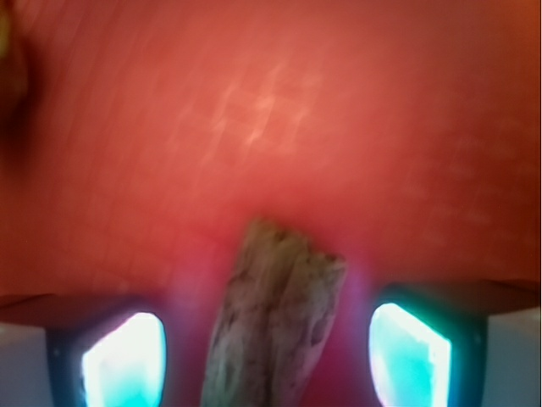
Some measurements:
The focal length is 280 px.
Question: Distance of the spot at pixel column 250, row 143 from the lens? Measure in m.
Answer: Approximately 0.066 metres.

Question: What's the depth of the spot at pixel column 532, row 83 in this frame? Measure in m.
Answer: Approximately 0.059 metres.

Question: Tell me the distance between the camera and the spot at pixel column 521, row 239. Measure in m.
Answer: Approximately 0.062 metres.

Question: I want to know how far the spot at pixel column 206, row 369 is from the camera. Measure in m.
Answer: Approximately 0.068 metres.

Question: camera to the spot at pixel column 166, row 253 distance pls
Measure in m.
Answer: Approximately 0.069 metres.

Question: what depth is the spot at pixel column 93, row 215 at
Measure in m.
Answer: Approximately 0.070 metres.

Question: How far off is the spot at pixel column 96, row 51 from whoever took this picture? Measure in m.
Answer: Approximately 0.068 metres.

